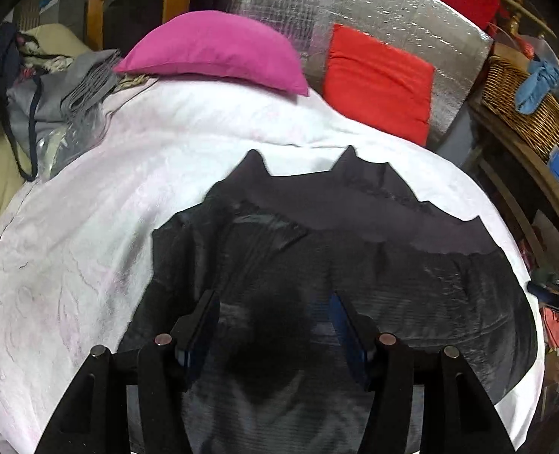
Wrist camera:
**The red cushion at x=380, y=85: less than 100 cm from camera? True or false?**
true

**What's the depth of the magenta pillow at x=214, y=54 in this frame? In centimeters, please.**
30 cm

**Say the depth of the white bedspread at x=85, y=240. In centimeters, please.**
18 cm

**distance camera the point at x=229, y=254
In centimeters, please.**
18 cm

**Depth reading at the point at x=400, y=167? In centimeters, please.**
43 cm

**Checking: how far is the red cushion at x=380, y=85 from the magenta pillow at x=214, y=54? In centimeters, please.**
51 cm

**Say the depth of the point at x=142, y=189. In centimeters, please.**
25 cm

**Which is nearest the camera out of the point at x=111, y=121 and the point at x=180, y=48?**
the point at x=180, y=48

